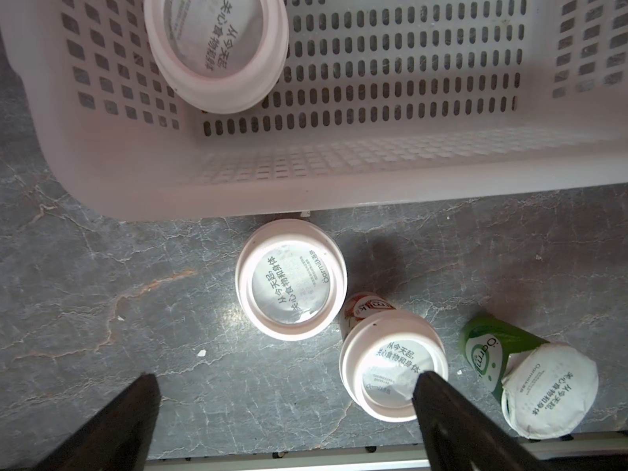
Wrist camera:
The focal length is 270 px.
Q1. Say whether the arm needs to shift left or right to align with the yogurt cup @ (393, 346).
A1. right

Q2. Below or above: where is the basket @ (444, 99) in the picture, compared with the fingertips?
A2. above

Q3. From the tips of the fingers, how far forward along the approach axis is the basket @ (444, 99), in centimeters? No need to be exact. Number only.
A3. 17

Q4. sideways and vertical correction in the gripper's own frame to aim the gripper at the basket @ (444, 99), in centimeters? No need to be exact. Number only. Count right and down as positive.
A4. 12, -8

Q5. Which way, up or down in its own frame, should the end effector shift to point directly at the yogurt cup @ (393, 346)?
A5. down

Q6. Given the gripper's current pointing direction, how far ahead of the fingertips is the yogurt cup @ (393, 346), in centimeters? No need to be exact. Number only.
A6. 7

